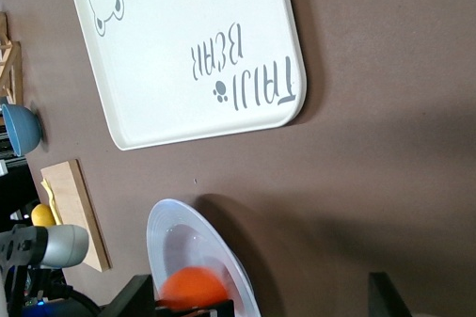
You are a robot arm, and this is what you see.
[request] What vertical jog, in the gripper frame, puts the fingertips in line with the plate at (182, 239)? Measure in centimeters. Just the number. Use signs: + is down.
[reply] 7.5
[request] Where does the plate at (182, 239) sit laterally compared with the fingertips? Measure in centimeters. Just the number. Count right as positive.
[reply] -10.4
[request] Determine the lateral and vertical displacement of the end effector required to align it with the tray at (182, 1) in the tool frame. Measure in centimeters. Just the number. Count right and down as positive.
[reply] [-8.1, -17.1]
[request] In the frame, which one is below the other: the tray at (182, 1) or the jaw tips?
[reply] the jaw tips
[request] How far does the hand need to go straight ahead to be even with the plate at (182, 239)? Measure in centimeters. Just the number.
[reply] 24.4
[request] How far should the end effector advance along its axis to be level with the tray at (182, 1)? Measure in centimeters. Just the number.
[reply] 18.7
